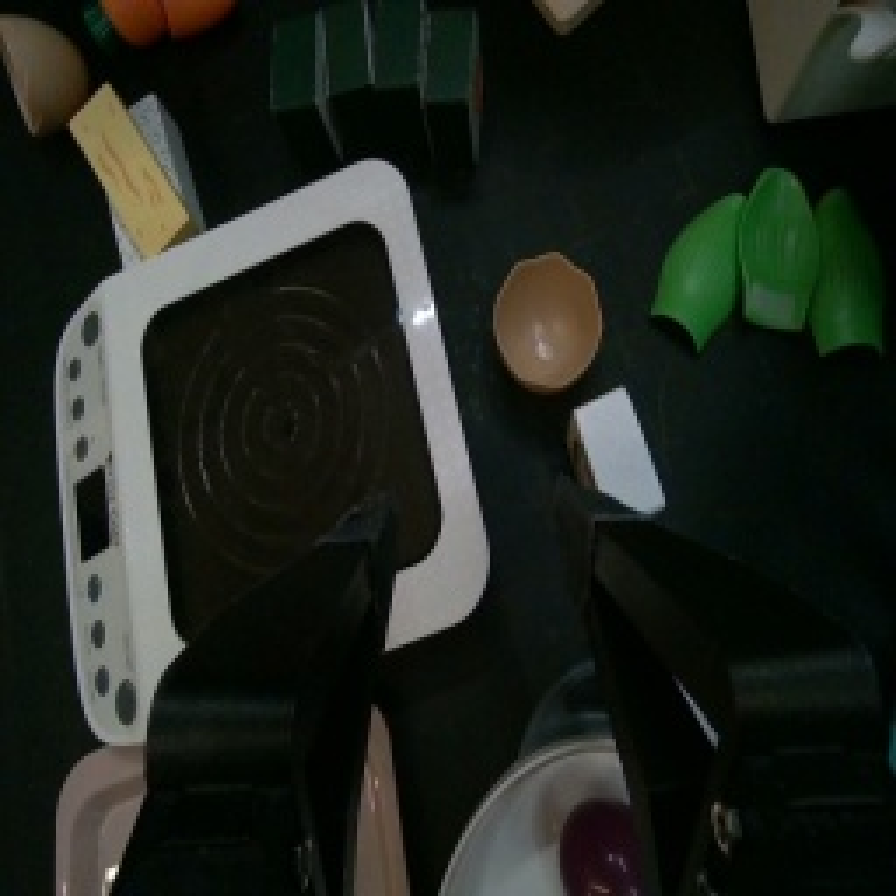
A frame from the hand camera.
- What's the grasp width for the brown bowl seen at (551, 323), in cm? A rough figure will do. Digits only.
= 4
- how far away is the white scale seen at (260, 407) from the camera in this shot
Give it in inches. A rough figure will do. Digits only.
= 9
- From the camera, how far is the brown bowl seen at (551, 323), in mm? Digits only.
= 234
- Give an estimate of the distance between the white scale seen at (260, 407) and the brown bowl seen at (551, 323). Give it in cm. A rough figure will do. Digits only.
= 13
